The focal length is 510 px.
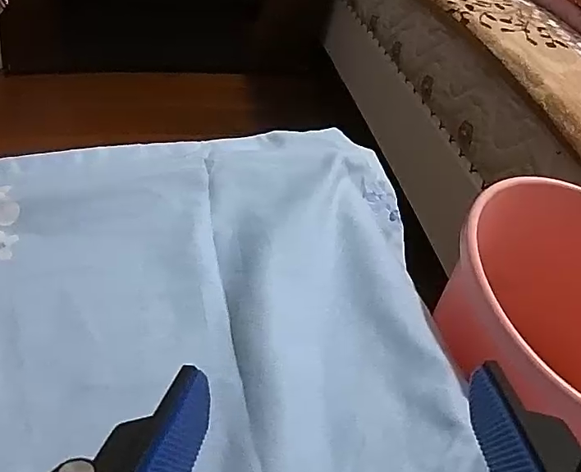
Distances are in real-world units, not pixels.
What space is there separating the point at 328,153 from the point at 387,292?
0.120m

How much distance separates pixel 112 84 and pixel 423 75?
84.7 cm

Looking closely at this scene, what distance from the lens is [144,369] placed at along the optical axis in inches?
9.33

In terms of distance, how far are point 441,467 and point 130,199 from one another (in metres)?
0.234

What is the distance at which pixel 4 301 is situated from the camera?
244 mm

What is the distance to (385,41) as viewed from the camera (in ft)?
3.407

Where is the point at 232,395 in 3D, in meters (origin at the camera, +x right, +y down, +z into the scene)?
(-0.029, 0.076, 0.235)

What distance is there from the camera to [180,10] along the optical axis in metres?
1.226

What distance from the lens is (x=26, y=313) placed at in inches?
9.55

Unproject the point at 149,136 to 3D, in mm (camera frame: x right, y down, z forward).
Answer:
(-338, -235, 1161)

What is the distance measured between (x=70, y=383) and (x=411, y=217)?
894 mm

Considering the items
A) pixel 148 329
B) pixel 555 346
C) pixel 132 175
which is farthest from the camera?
pixel 555 346

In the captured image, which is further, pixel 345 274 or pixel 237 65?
pixel 237 65

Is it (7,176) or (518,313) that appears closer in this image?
(7,176)

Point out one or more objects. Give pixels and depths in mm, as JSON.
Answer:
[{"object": "light blue tablecloth", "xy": [85, 313], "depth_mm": 251}]

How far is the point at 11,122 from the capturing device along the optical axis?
3.697 ft

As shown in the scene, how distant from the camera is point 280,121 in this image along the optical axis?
4.196 feet

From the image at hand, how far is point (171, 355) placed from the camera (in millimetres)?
245
